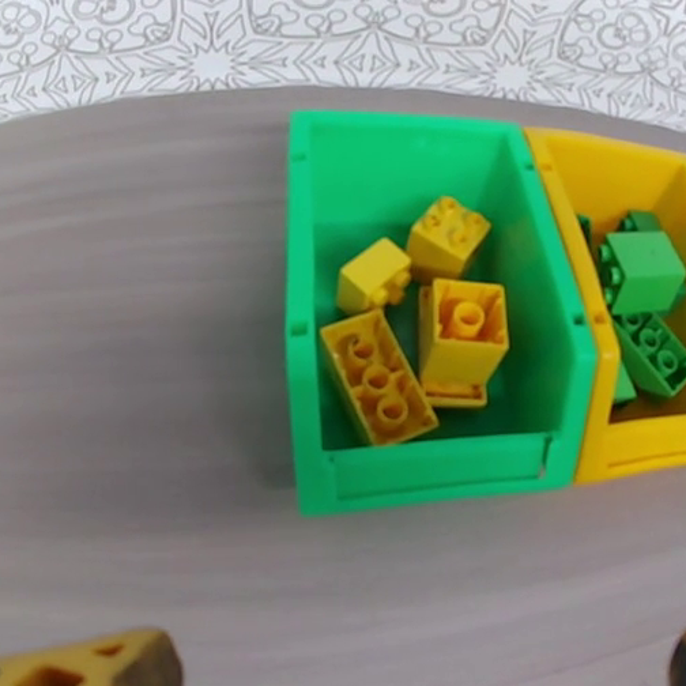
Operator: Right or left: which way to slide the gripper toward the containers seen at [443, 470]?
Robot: Right.
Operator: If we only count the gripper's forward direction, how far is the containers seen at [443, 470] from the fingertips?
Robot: 0.133 m.
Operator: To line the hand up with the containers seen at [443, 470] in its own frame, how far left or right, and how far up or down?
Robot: Right: 0.011 m, down: 0.048 m.
